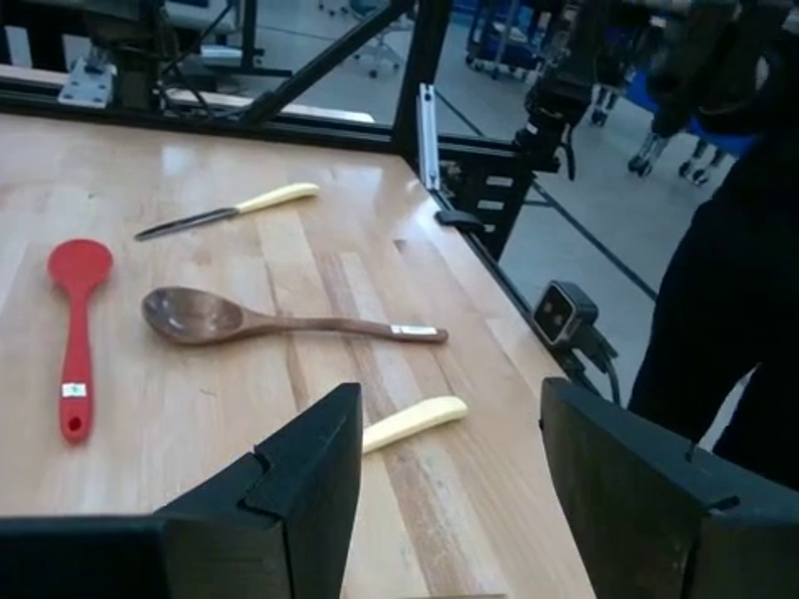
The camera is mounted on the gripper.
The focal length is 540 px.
**If someone crossed the red spoon @ (80, 258) over to the gripper's opposite side, would it move right or left as seen by the camera?**
Right.

**If a hook dragged the red spoon @ (80, 258) horizontally until it lined up with the picture's centre, would it move left or right?**
Right.

